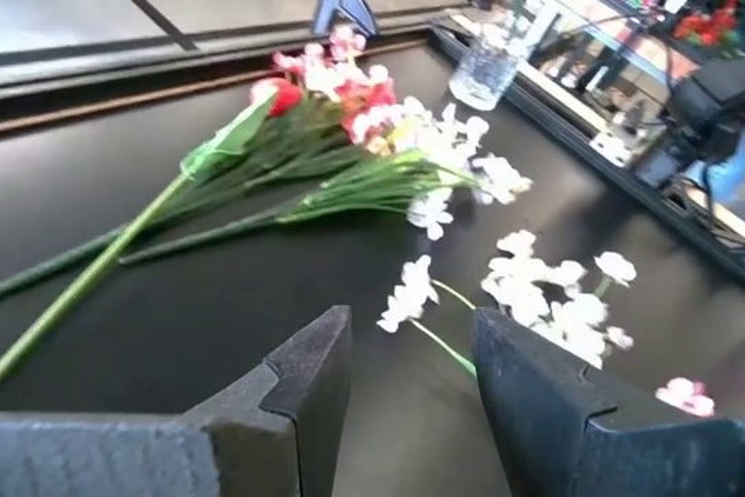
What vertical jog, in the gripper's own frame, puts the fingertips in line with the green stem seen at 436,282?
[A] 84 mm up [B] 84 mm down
[B]
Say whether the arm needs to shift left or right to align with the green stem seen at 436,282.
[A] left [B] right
[B]
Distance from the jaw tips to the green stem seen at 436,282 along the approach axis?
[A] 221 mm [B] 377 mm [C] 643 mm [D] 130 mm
[A]
